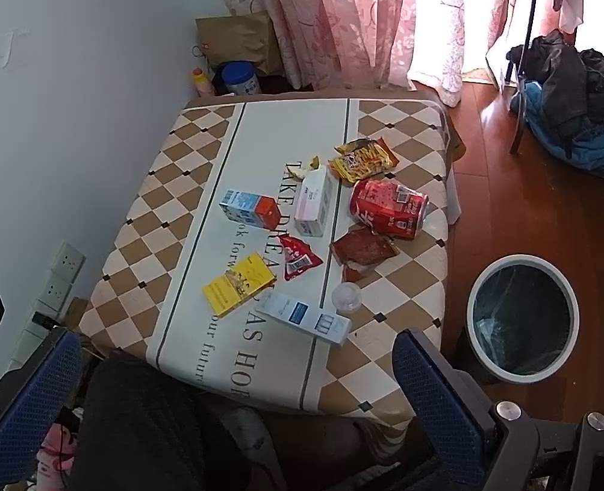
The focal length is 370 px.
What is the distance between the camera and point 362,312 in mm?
506

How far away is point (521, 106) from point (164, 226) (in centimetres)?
107.9

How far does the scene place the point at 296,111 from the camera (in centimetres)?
72.0

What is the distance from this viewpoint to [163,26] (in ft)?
3.42

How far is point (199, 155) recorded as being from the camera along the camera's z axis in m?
0.71

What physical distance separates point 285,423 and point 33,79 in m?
1.00

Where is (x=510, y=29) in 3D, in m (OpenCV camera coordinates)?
(0.745, -0.690, 0.963)

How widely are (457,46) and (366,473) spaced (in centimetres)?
123.1

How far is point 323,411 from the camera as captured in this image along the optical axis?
451mm

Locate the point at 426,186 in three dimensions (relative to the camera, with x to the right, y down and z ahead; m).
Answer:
(0.206, -0.092, 0.582)

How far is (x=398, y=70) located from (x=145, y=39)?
85.2 cm

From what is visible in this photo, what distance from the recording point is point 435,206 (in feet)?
1.85

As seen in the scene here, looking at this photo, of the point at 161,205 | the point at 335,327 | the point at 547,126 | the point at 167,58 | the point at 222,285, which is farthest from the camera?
the point at 167,58

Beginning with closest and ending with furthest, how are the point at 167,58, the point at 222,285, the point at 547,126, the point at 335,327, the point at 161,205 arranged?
the point at 335,327 < the point at 222,285 < the point at 161,205 < the point at 547,126 < the point at 167,58

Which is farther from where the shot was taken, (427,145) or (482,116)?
(482,116)

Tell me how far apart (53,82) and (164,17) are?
21.78 inches

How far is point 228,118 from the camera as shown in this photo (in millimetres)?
749

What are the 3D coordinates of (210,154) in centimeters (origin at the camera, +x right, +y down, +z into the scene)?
(-17.8, -18.0, 70.8)

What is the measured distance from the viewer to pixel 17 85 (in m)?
0.58

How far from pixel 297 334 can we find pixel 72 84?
79.7 cm

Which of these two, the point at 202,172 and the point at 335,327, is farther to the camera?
the point at 202,172

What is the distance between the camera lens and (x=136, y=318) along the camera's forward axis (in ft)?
1.84

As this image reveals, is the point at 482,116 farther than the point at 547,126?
Yes
